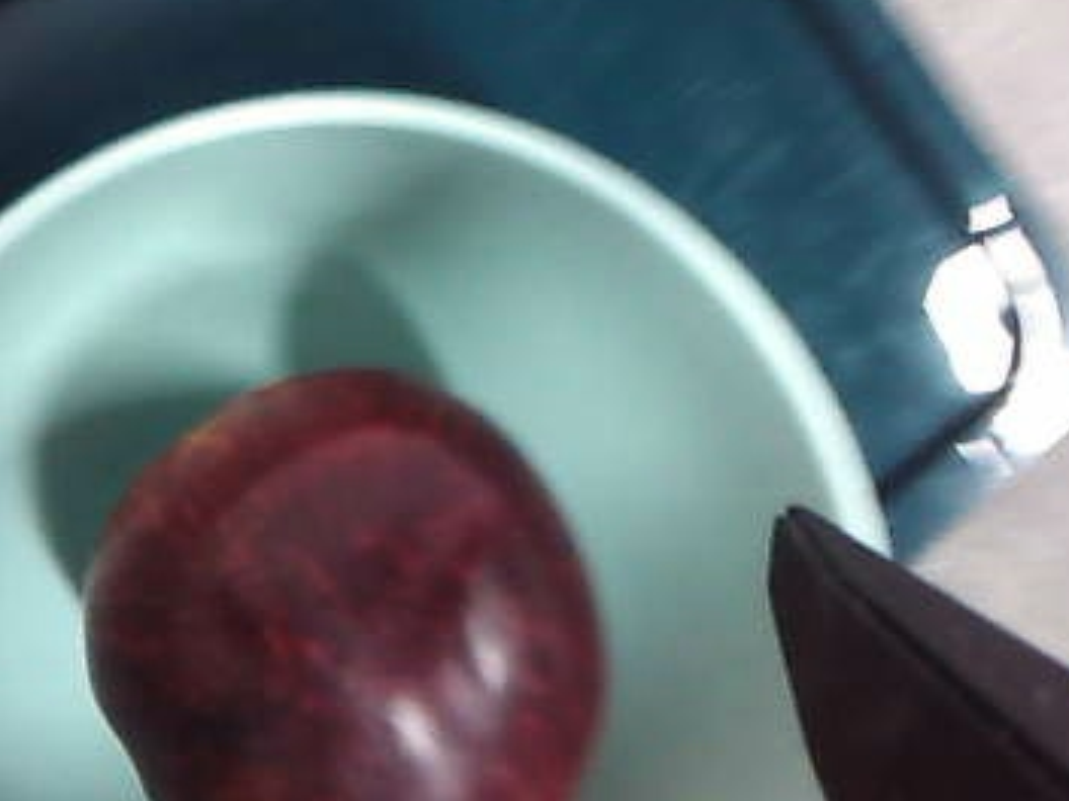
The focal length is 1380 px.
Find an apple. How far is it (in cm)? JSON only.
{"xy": [347, 669], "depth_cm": 14.4}
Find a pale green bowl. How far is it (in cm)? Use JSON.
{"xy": [247, 244], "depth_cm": 19.7}
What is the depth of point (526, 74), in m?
0.227
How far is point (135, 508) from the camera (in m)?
0.164
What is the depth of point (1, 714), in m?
0.187
